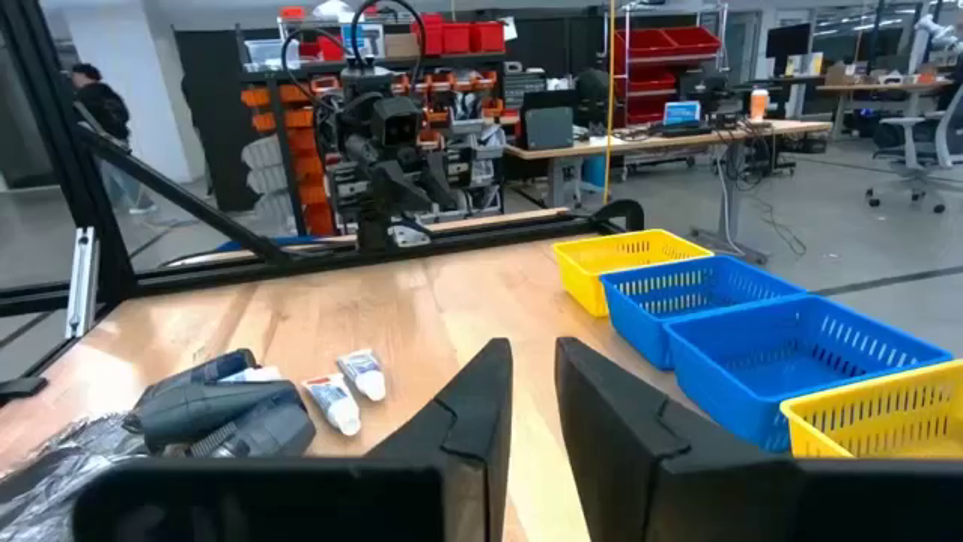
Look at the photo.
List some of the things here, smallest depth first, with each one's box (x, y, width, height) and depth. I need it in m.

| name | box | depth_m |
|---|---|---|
| clear plastic bag | [0, 414, 146, 128] | 0.299 |
| yellow plastic basket | [781, 360, 182, 99] | 0.307 |
| white tube | [302, 373, 59, 64] | 0.403 |
| blue plastic basket | [667, 297, 285, 155] | 0.412 |
| white tube | [337, 349, 50, 51] | 0.440 |
| blue plastic basket | [600, 256, 205, 114] | 0.507 |
| yellow plastic basket | [554, 229, 159, 87] | 0.610 |
| red storage bin | [444, 23, 27, 31] | 2.240 |
| red storage bin | [471, 21, 35, 32] | 2.280 |
| office chair | [865, 87, 98, 127] | 3.582 |
| black monitor | [766, 23, 45, 54] | 4.075 |
| red storage bin | [662, 27, 59, 29] | 4.287 |
| red storage bin | [617, 69, 59, 27] | 4.322 |

